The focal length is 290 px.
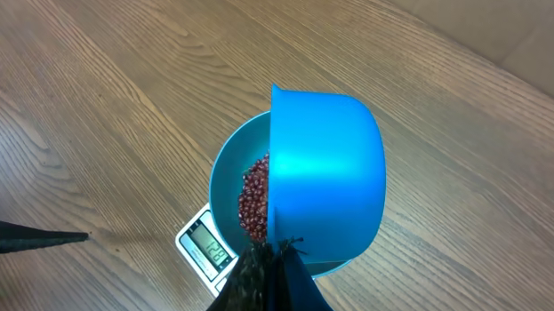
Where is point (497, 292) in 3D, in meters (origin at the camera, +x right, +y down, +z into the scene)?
(0.243, 0.151, 0.316)

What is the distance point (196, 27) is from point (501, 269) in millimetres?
543

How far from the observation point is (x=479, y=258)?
32.8 centimetres

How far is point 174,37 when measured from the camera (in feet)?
1.578

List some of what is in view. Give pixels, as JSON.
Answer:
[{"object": "scoop", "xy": [325, 171]}]

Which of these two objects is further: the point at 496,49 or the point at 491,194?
the point at 496,49

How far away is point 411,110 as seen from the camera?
1.288 feet

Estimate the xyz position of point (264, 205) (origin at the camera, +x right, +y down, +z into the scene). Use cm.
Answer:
(-1.4, 5.5, 31.9)

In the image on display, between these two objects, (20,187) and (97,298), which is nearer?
(97,298)

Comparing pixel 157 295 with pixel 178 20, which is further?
pixel 178 20

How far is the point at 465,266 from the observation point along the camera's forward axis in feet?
1.075

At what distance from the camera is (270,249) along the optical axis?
8.6 cm

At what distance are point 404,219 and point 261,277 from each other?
0.328m

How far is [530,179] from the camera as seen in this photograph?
13.67 inches

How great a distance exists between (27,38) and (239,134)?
1.677 ft

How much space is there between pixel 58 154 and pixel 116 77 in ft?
0.487

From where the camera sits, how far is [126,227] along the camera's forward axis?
389 millimetres

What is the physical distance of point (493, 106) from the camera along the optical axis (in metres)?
0.380
